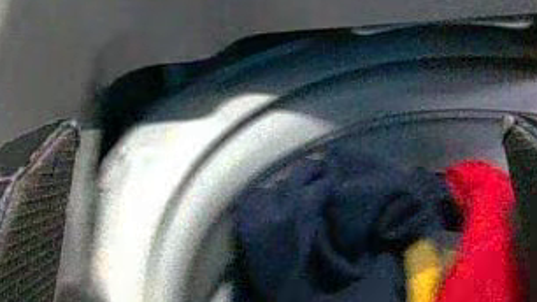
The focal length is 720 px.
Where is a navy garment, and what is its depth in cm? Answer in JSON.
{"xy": [327, 229], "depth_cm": 39.1}
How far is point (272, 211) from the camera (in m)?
0.388
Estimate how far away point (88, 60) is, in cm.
32.4
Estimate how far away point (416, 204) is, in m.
0.399
